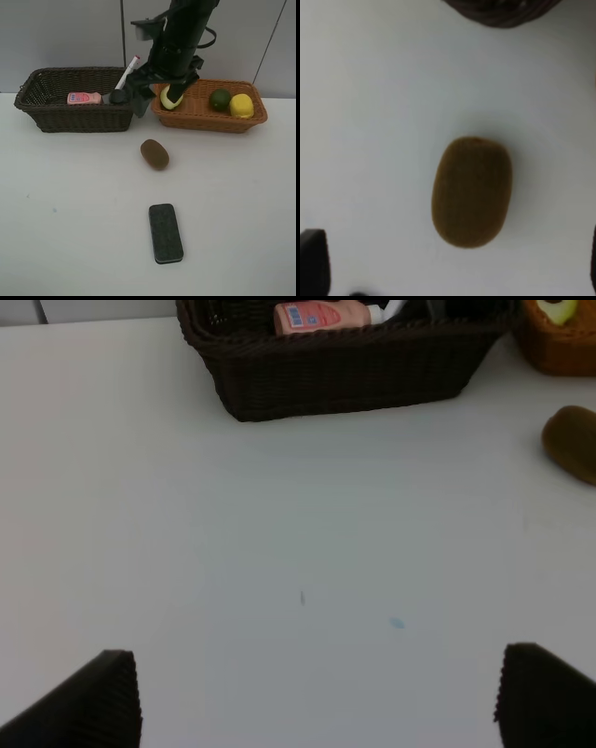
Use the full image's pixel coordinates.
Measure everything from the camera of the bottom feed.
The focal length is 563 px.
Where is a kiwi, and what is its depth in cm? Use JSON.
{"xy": [572, 440], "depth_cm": 49.8}
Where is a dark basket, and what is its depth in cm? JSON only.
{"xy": [346, 375], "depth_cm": 50.9}
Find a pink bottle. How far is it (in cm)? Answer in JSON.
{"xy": [321, 317], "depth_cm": 57.6}
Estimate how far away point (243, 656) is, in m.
0.397
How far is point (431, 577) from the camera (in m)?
0.444
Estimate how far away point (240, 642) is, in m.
0.403
